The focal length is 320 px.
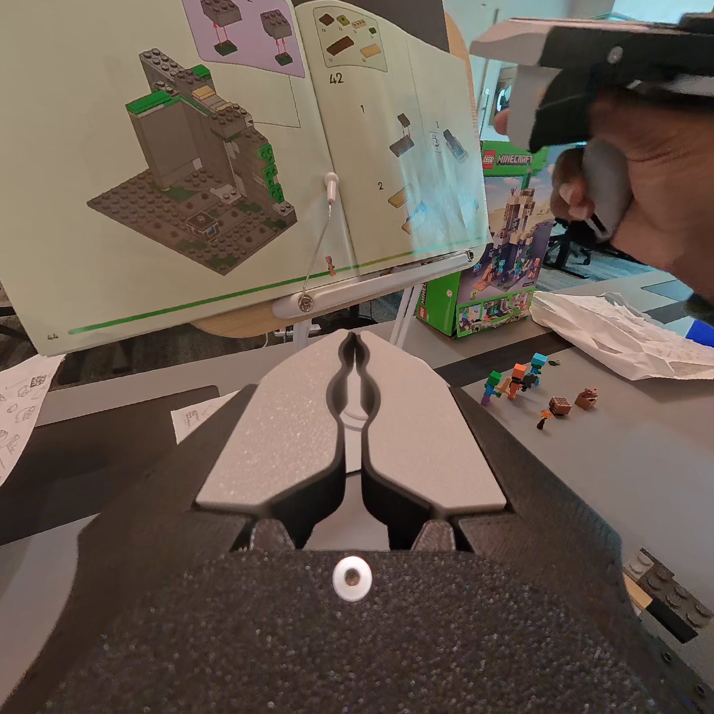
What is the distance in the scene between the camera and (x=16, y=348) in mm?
1661

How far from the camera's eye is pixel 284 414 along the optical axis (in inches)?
3.31

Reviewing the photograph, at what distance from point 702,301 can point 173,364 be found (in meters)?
1.801

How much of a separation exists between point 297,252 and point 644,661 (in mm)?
219

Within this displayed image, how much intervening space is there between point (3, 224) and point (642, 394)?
60.8cm

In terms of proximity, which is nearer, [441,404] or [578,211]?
[441,404]

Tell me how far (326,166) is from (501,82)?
6182 mm

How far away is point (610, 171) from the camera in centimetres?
19.2

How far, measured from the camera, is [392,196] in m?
0.247

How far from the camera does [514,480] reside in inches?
2.70

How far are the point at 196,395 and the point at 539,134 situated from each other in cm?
40.2

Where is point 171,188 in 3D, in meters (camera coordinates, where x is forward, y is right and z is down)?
(0.175, -0.101, -0.091)

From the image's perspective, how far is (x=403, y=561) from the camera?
51 mm

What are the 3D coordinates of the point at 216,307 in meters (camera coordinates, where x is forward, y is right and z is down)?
(0.192, -0.084, -0.029)

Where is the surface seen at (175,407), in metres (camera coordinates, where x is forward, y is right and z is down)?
(0.370, -0.208, 0.059)

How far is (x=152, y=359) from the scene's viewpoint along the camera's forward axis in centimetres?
162.6

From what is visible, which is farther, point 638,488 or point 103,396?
point 103,396

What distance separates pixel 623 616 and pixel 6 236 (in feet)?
0.783

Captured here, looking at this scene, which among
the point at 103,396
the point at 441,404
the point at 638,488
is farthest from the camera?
the point at 103,396

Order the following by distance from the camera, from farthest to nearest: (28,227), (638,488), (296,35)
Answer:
(638,488) → (296,35) → (28,227)

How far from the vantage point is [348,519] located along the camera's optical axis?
26.9 centimetres

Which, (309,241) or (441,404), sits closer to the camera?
(441,404)

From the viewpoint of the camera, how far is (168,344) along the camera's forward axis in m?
1.749
